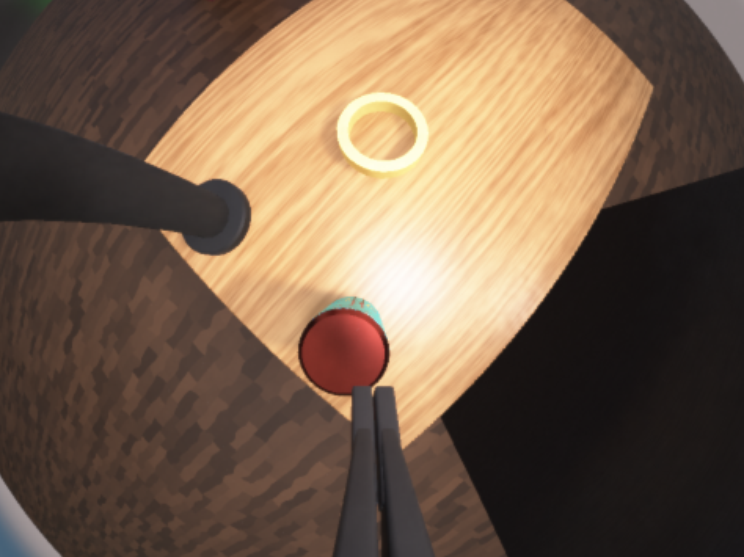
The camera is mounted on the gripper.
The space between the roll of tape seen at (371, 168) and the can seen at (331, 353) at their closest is 13 centimeters.
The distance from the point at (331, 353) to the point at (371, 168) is 19 centimeters.
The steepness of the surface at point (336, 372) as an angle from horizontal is 0 degrees.
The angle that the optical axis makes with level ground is 89 degrees.
